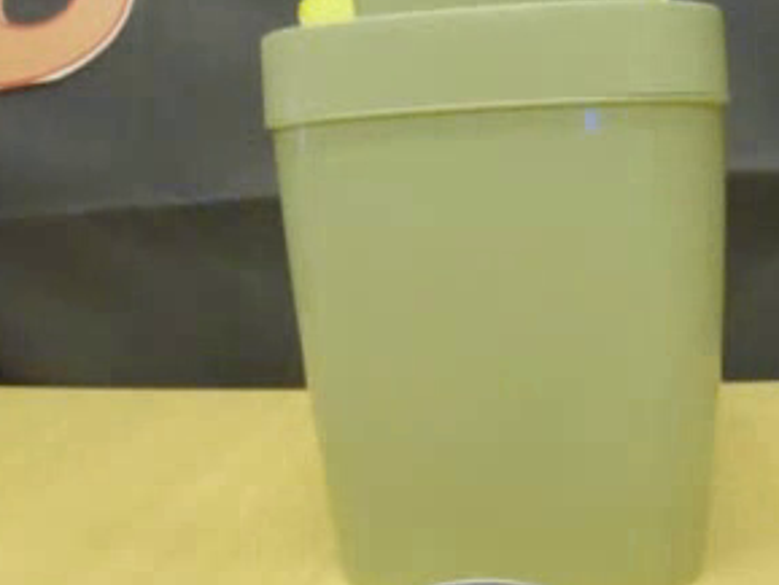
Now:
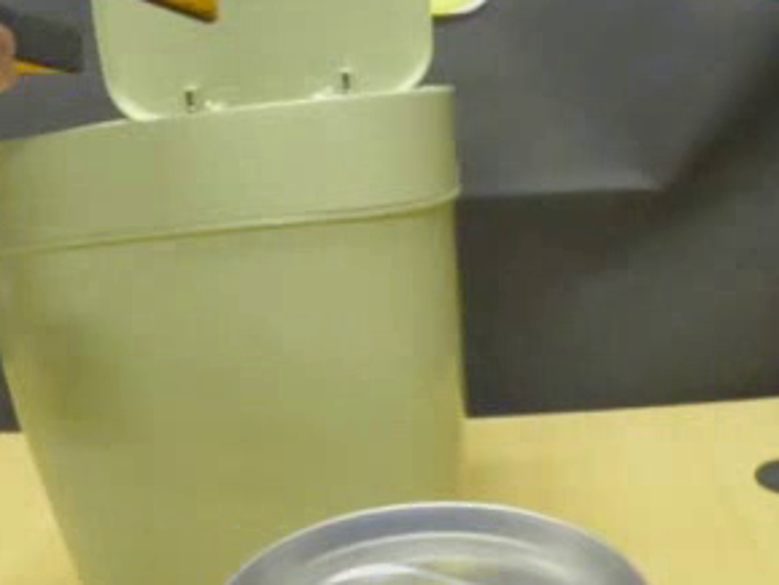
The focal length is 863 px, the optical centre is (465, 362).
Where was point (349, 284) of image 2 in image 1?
[630, 164]
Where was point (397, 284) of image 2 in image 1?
[672, 168]
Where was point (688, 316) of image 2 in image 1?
out of view
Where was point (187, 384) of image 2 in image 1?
[474, 256]
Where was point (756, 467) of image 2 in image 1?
out of view
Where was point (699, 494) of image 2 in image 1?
out of view
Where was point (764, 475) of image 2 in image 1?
out of view
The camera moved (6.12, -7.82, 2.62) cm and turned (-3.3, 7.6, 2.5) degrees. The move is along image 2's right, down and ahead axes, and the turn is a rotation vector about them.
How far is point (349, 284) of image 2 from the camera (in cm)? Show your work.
Match in image 1: (630, 164)
Lens distortion: too large to triangulate
Depth by eye ≈ 30.7 cm
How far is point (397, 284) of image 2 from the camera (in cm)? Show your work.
Match in image 1: (672, 168)
Lens distortion: too large to triangulate
Depth by eye ≈ 31.2 cm
